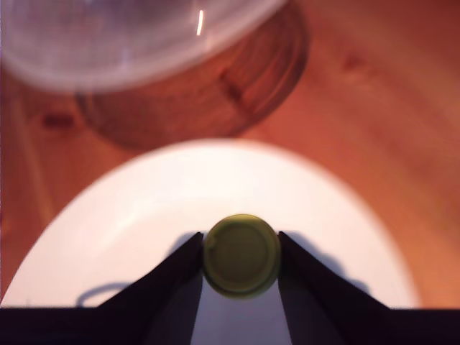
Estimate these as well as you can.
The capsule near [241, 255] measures 28 mm across.
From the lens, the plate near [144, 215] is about 192 mm away.
